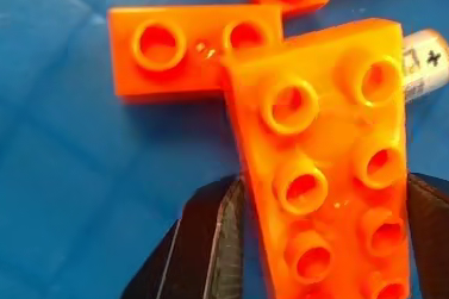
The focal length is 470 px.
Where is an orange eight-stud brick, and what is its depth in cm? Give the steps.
Location: (337, 175)
Edge pixels: (254, 199), (406, 165)
Size in pixels = sqrt((406 - 254)^2 + (199 - 165)^2) = 156 px
Physical size: about 3.1 cm
Depth = focal length * physical size / size in pixels = 470 * 3.1 / 156 = 9.3 cm
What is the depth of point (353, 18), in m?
0.11
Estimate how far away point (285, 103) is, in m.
0.09
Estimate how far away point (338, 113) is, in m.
0.09
